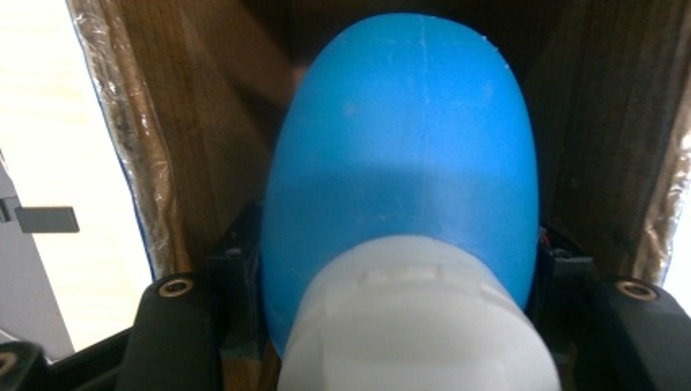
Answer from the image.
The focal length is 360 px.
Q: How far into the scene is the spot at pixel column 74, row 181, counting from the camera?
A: 258 mm
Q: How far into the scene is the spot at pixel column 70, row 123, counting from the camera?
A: 243 mm
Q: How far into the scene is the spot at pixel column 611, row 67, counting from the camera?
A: 75 mm
